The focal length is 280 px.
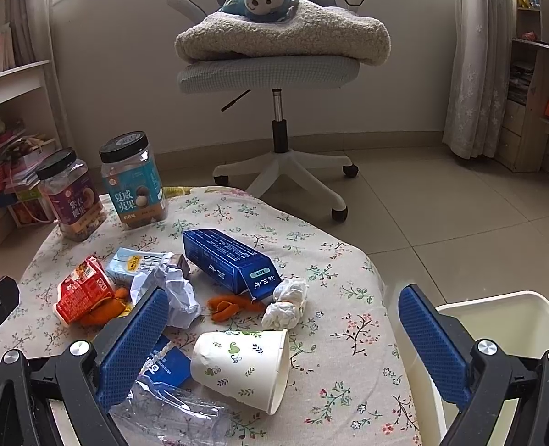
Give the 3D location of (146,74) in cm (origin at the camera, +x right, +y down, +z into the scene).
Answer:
(-60.4, -68.2, 109.2)

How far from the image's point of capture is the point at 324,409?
22.1cm

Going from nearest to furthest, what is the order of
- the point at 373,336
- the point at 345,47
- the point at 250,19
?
the point at 373,336 → the point at 345,47 → the point at 250,19

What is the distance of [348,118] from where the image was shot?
130.1 cm

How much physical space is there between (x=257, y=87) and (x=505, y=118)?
1.331m

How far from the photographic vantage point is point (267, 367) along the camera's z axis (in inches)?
8.51

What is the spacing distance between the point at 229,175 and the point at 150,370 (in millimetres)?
923

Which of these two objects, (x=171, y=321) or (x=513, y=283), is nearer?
(x=171, y=321)

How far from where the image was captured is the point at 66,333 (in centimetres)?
29.6

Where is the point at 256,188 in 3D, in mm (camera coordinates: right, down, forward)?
(-59, -112, 924)

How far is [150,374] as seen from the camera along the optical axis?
24.2cm

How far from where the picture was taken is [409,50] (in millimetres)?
1093

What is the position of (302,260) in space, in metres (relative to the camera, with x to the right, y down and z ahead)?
(0.038, 0.053, 0.393)

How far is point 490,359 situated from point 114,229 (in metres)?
0.573

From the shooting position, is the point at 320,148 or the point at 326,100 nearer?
the point at 326,100

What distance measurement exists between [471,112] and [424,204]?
56.8 cm

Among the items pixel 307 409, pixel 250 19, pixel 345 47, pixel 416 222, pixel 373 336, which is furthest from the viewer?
pixel 416 222

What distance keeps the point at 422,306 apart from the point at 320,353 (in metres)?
0.213

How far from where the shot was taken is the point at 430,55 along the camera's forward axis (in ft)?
3.593

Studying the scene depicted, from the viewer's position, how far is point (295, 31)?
0.535 m

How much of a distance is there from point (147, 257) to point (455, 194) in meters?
1.097

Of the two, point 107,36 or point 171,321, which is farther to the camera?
point 107,36

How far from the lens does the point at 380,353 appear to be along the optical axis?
26.0 cm
